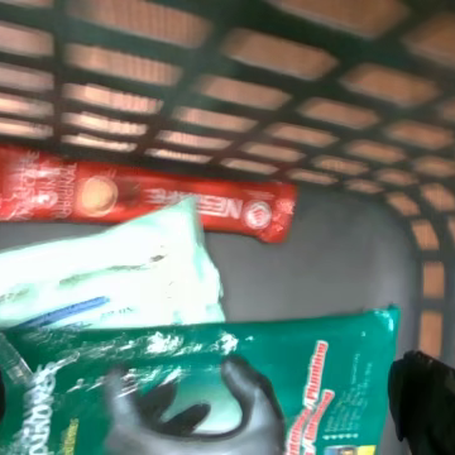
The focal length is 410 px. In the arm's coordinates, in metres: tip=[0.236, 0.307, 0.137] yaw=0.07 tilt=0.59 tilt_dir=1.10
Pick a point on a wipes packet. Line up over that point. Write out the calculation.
Wipes packet: at (129, 277)
Spot straight below the gripper: (125, 306)
Offset right in the image ≈ 0.002 m
Offset up in the image ≈ 0.014 m
Image right, in the arm's axes = (cos(yaw), sin(yaw)) = (cos(0.07), sin(0.07)) = (0.998, 0.070)
Image up, in the arm's axes = (-sin(yaw), cos(yaw)) = (-0.070, 0.998)
Move = offset right × image right + offset up × image up = 0.002 × (0.998, 0.070) + 0.014 × (-0.070, 0.998) = (0.001, 0.014) m
New position = tip + move = (0.236, 0.307) + (0.001, 0.014) = (0.237, 0.321) m
Distance to move = √(0.001² + 0.014²) = 0.014 m
Already lined up (within 0.02 m)? 0.014 < 0.02, so yes
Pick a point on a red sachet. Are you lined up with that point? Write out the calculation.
Red sachet: at (42, 187)
Spot straight below the gripper: (125, 306)
Offset right in the image ≈ -0.039 m
Offset up in the image ≈ 0.055 m
Image right, in the arm's axes = (cos(yaw), sin(yaw)) = (cos(0.07), sin(0.07)) = (0.998, 0.070)
Image up, in the arm's axes = (-sin(yaw), cos(yaw)) = (-0.070, 0.998)
Move = offset right × image right + offset up × image up = -0.039 × (0.998, 0.070) + 0.055 × (-0.070, 0.998) = (-0.043, 0.052) m
New position = tip + move = (0.236, 0.307) + (-0.043, 0.052) = (0.193, 0.359) m
Distance to move = √((-0.043)² + 0.052²) = 0.067 m
Lined up (within 0.02 m)? 0.067 ≥ 0.02, so no
